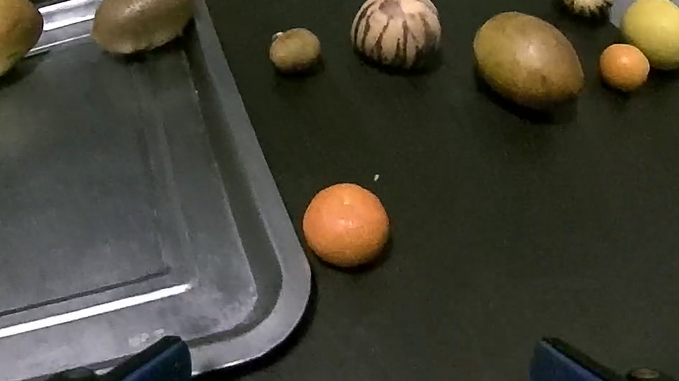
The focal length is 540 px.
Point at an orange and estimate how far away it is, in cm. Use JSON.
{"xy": [346, 223], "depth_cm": 20.9}
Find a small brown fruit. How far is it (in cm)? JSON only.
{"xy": [294, 49], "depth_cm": 29.4}
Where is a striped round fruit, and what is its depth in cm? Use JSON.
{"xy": [395, 28], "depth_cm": 29.5}
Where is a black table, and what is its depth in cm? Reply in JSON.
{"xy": [500, 217], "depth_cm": 25.6}
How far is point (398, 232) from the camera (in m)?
0.243
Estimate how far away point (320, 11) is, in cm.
36.5
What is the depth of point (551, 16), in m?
0.408
